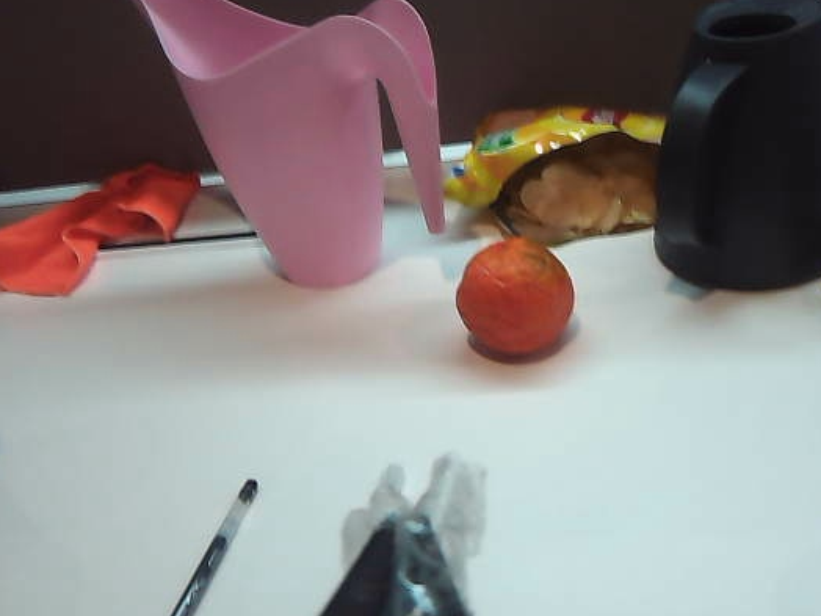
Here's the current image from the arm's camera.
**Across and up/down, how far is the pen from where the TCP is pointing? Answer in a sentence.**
To line the gripper up with the pen, it should move 12.5 centimeters left and 23.4 centimeters down.

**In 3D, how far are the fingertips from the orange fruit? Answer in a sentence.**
From the end effector fingertips to the orange fruit it is 33.0 centimeters.

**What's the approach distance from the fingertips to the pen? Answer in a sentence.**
The fingertips would come level with the pen after a forward move of 15.4 centimeters.

